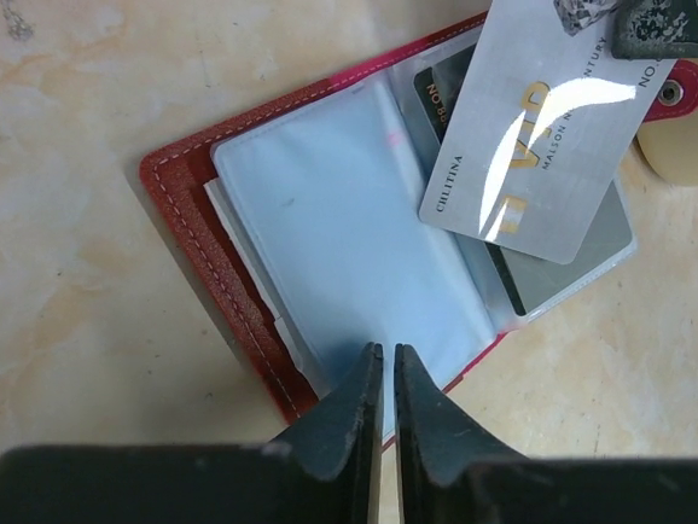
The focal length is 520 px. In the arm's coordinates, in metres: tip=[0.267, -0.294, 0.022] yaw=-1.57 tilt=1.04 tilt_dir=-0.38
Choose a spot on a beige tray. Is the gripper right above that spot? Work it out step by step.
Beige tray: pixel (693, 151)
Spot straight below the gripper: (365, 355)
Error right in the picture ≈ 0.148 m
Error up in the picture ≈ 0.085 m
Picture right, in the arm's axes = (cos(yaw), sin(yaw)) = (cos(-1.57), sin(-1.57)) = (0.001, -1.000)
Picture up, in the arm's axes = (-sin(yaw), cos(yaw)) = (1.000, 0.001)
Move = error right × picture right + error up × picture up = 0.148 × (0.001, -1.000) + 0.085 × (1.000, 0.001) = (0.085, -0.148) m
Target = tip + move = (0.267, -0.294) + (0.085, -0.148) = (0.352, -0.442) m
Distance to move = √(0.085² + (-0.148)²) = 0.171 m
Lined up (within 0.02 m)? 0.171 ≥ 0.02, so no
